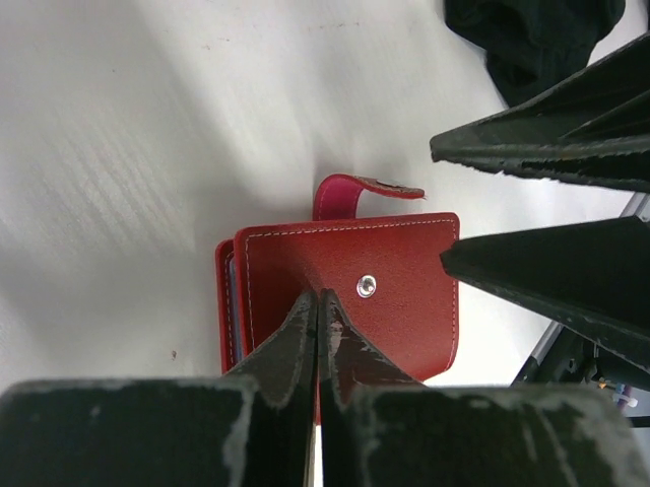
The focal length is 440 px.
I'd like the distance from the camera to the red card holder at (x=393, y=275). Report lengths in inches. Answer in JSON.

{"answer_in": 6.8}

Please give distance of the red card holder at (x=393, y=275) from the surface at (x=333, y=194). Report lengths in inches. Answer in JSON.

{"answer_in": 1.6}

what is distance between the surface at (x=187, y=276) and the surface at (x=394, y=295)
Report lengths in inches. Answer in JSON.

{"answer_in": 3.1}

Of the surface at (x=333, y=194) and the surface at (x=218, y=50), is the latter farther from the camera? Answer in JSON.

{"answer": false}

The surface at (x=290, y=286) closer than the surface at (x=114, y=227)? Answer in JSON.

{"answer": false}

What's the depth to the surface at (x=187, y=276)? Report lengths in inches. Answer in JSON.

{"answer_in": 5.7}

